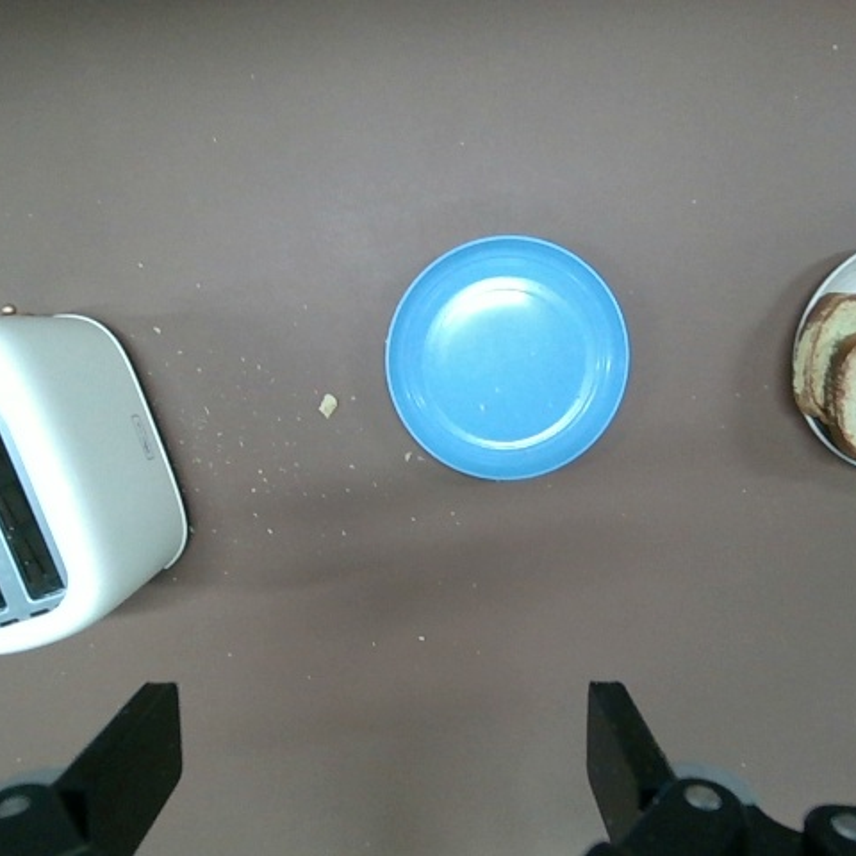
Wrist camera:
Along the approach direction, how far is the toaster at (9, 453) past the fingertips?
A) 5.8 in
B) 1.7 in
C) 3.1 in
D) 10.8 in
D)
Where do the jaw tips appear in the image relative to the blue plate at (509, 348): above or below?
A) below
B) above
A)
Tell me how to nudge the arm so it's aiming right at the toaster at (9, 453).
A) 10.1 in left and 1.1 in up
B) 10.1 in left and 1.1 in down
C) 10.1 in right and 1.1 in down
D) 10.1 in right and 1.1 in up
A)
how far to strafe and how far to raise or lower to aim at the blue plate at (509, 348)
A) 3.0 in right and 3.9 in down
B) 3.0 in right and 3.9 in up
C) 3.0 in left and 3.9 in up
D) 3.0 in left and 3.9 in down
B)
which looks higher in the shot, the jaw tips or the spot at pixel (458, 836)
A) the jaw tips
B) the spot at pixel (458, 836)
A)
